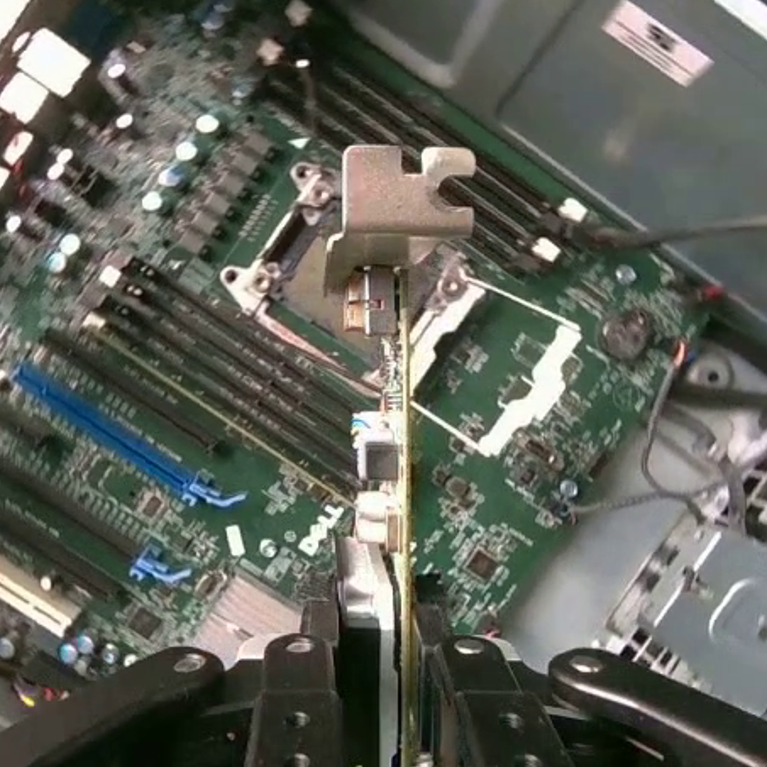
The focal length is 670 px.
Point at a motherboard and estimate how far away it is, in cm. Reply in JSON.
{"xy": [115, 478], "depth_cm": 30.2}
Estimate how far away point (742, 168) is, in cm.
21.5
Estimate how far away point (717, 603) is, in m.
0.229
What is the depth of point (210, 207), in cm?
28.9
